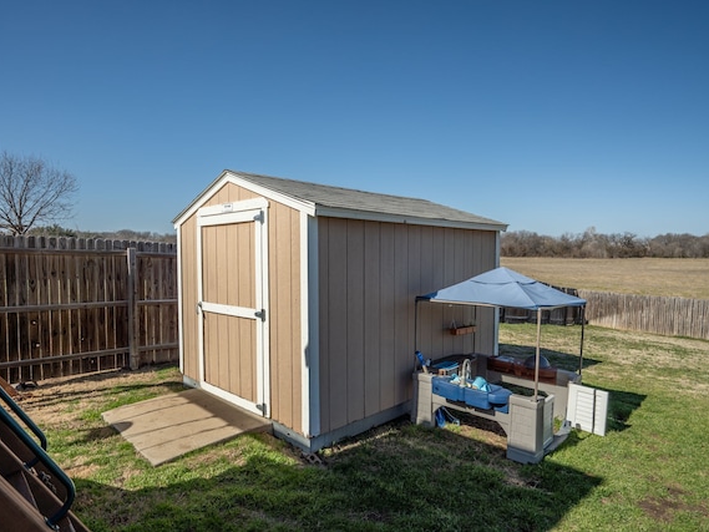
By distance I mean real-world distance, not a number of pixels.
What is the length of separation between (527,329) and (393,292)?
913 centimetres

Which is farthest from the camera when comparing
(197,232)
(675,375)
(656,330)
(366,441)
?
(656,330)

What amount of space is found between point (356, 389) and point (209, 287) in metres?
2.44

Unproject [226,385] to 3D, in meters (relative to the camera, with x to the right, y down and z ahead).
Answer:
(-1.65, 1.54, 5.22)

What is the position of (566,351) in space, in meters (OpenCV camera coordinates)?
(4.93, 2.00, 9.31)

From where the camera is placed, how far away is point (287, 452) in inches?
161

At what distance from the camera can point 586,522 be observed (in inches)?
120

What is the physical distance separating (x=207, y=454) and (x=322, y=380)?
1317mm

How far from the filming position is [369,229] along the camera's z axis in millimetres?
4548

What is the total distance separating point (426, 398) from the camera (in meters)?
4.75

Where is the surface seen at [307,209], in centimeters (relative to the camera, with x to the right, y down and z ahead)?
(-46, -55, 395)

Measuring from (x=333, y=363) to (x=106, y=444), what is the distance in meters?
2.46

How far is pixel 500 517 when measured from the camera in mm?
3072

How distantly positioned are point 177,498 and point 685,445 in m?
5.22

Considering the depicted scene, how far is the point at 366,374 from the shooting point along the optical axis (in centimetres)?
458

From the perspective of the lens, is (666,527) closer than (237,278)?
Yes

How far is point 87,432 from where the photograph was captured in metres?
4.45

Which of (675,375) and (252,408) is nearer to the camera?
(252,408)

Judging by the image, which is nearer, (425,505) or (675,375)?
(425,505)

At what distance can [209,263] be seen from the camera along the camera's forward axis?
541 centimetres

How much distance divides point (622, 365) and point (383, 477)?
263 inches

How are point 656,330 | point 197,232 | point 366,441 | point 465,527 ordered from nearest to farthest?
point 465,527 < point 366,441 < point 197,232 < point 656,330

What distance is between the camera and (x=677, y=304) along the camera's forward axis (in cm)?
1101
